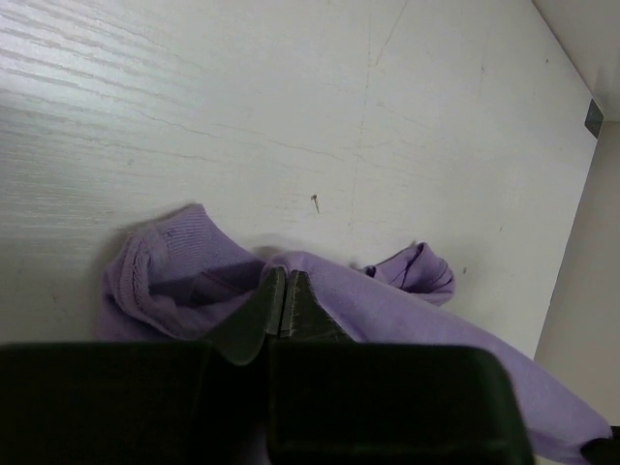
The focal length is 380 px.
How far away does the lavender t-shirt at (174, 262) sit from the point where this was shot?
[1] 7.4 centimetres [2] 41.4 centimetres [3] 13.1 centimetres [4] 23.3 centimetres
[3]

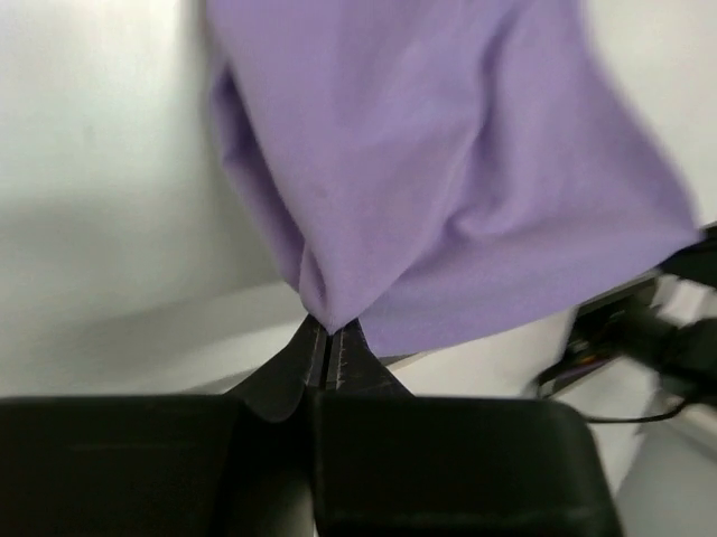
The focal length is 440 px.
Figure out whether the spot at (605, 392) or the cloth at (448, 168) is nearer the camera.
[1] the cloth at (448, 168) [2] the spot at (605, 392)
[1]

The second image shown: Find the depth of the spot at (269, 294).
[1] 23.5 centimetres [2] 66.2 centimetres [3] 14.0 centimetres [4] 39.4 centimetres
[1]

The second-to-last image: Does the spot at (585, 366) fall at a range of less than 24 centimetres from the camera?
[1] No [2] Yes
[1]

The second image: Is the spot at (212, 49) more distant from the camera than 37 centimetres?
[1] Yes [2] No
[2]

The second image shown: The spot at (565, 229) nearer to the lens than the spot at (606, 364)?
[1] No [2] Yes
[2]

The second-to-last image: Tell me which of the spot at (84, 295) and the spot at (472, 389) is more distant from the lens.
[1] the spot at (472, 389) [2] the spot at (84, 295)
[2]

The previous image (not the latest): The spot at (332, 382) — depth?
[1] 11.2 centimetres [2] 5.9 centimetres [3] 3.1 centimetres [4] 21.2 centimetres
[3]

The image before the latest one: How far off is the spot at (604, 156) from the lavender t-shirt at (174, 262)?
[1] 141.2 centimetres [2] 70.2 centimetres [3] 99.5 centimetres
[2]

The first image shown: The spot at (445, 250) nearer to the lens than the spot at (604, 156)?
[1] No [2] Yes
[2]

